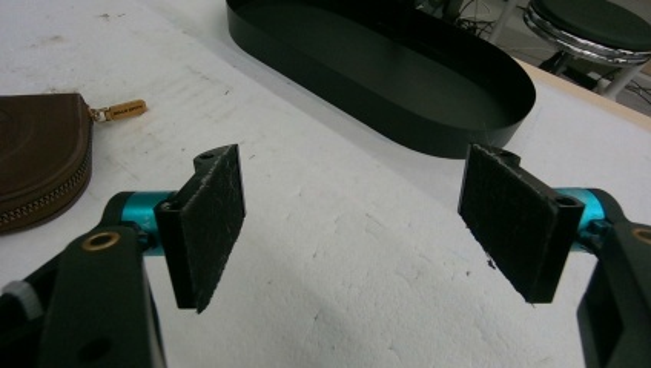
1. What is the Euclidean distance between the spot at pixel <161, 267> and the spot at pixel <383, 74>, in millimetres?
241
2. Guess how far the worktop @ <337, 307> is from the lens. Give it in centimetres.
16.3
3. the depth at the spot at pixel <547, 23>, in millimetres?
832
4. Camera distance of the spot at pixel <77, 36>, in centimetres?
27.9
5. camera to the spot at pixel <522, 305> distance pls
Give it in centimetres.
17.7
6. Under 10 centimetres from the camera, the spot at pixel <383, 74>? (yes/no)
no
